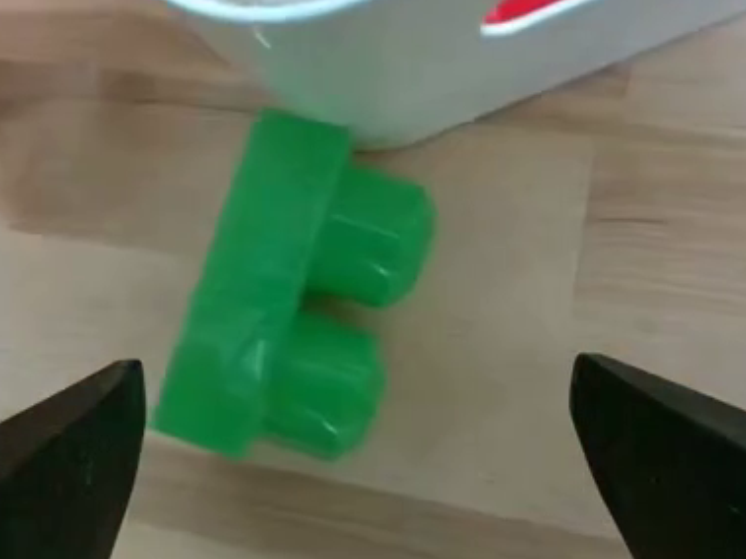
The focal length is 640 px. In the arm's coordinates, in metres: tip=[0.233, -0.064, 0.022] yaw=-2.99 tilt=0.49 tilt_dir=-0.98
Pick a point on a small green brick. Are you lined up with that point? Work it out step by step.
Small green brick: pixel (286, 292)
Spot straight below the gripper: (391, 384)
Offset right in the picture ≈ -0.018 m
Offset up in the picture ≈ 0.018 m
Picture right, in the arm's axes = (cos(yaw), sin(yaw)) = (cos(-2.99), sin(-2.99)) = (-0.989, -0.151)
Picture up, in the arm's axes = (-sin(yaw), cos(yaw)) = (0.151, -0.989)
Move = offset right * picture right + offset up * picture up = -0.018 * (-0.989, -0.151) + 0.018 * (0.151, -0.989) = (0.021, -0.015) m
Target = tip + move = (0.233, -0.064) + (0.021, -0.015) = (0.254, -0.079) m
Distance to move = sqrt(0.021^2 + (-0.015)^2) = 0.026 m
Lined up (within 0.02 m)? 0.026 >= 0.02, so no
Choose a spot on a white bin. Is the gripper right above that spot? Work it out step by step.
White bin: pixel (477, 22)
Spot straight below the gripper: (391, 384)
Offset right in the picture ≈ 0.018 m
Offset up in the picture ≈ 0.053 m
Picture right, in the arm's axes = (cos(yaw), sin(yaw)) = (cos(-2.99), sin(-2.99)) = (-0.989, -0.151)
Picture up, in the arm's axes = (-sin(yaw), cos(yaw)) = (0.151, -0.989)
Move = offset right * picture right + offset up * picture up = 0.018 * (-0.989, -0.151) + 0.053 * (0.151, -0.989) = (-0.010, -0.055) m
Target = tip + move = (0.233, -0.064) + (-0.010, -0.055) = (0.223, -0.119) m
Distance to move = sqrt((-0.010)^2 + (-0.055)^2) = 0.056 m
Lined up (within 0.02 m)? 0.056 >= 0.02, so no
